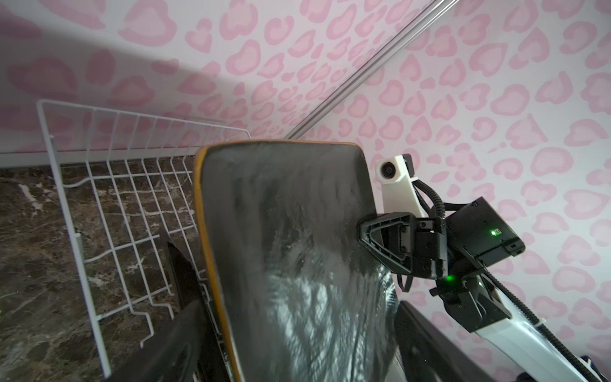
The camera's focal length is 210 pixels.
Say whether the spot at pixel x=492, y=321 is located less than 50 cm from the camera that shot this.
yes
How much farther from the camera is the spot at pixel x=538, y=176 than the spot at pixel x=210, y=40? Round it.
Something like 22 cm.
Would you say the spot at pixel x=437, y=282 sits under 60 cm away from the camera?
yes
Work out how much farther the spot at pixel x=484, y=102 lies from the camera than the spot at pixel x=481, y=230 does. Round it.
My estimate is 29 cm.
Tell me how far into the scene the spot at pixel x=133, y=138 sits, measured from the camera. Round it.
About 40 cm.
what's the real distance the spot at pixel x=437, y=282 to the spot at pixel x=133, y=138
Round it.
Approximately 57 cm.
